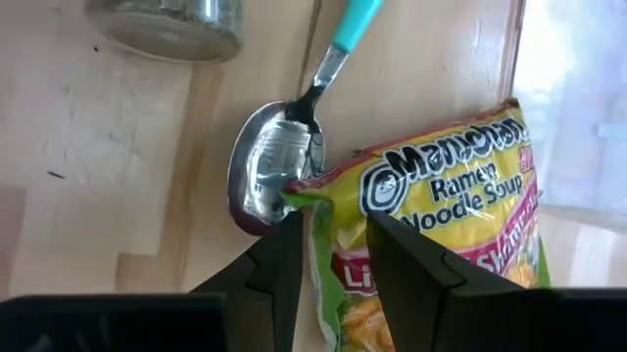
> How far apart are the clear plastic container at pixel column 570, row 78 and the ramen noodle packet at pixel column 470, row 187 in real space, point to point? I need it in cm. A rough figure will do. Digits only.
15
